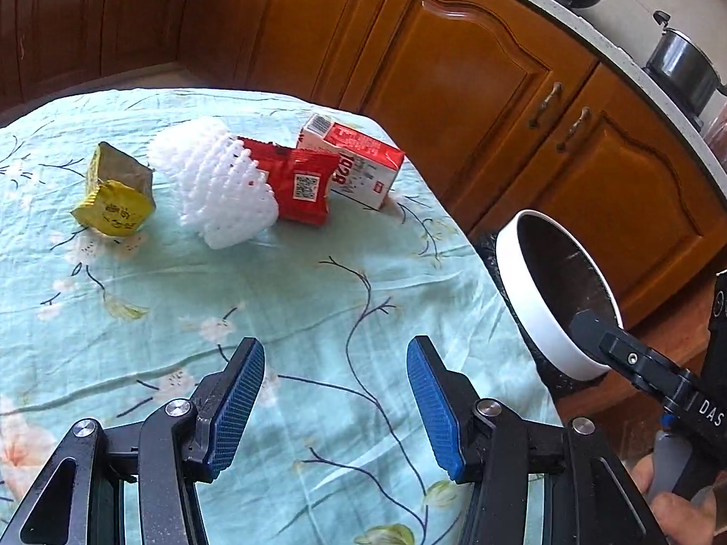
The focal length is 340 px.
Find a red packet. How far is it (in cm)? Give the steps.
Location: (298, 175)
Edge pixels: (278, 216), (290, 148)
Span in the image = sqrt((290 - 278)**2 + (216 - 148)**2) = 69 px
Actual span ~ 4.7 cm
Depth = focal length * actual span / span in the image = 340 * 4.7 / 69 = 23.2 cm
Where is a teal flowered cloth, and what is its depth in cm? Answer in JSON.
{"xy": [304, 487], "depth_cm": 13.8}
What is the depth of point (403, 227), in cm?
28.5
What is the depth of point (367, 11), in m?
0.634
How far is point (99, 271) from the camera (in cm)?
16.8
